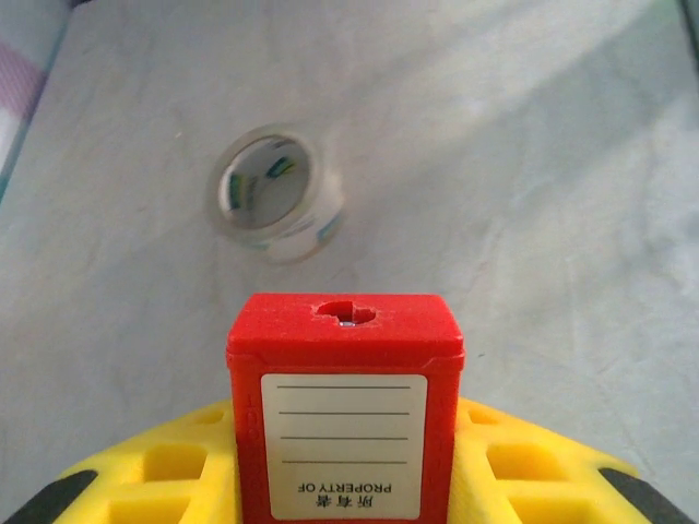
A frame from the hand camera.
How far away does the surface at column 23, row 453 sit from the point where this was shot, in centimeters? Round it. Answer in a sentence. Measured from the camera, the surface at column 23, row 453 is 37 centimeters away.
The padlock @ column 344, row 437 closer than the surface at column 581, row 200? Yep
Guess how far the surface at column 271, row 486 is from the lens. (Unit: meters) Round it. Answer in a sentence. The distance from the camera to the surface at column 271, row 486 is 0.07 meters.
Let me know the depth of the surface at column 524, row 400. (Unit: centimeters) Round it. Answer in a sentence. The surface at column 524, row 400 appears at a camera distance of 25 centimeters.
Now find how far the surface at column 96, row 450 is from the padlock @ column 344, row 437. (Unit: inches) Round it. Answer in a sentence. As the crow flies, the padlock @ column 344, row 437 to the surface at column 96, row 450 is 14 inches.
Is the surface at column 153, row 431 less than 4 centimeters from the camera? Nope
